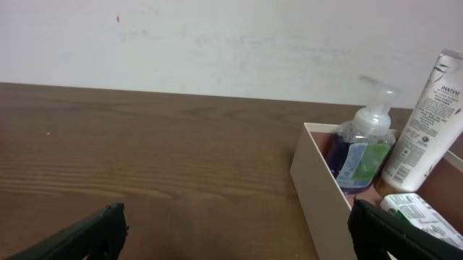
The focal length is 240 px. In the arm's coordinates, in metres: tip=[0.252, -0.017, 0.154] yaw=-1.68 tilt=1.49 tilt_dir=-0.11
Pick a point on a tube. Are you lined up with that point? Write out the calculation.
Tube: at (432, 129)
Spot straight below the gripper: below the picture
Offset right in the picture ≈ 0.248 m
Offset up in the picture ≈ 0.180 m
Picture right, in the arm's axes = (cos(yaw), sin(yaw)) = (cos(-1.68), sin(-1.68)) = (-0.109, -0.994)
Picture up, in the arm's axes = (-sin(yaw), cos(yaw)) = (0.994, -0.109)
Move = offset right × picture right + offset up × picture up = 0.248 × (-0.109, -0.994) + 0.180 × (0.994, -0.109) = (0.152, -0.266) m
New position = tip + move = (0.252, -0.017) + (0.152, -0.266) = (0.404, -0.283) m
Length of the move = √(0.152² + (-0.266)²) = 0.306 m
Lined up (within 0.02 m)? 0.306 ≥ 0.02, so no
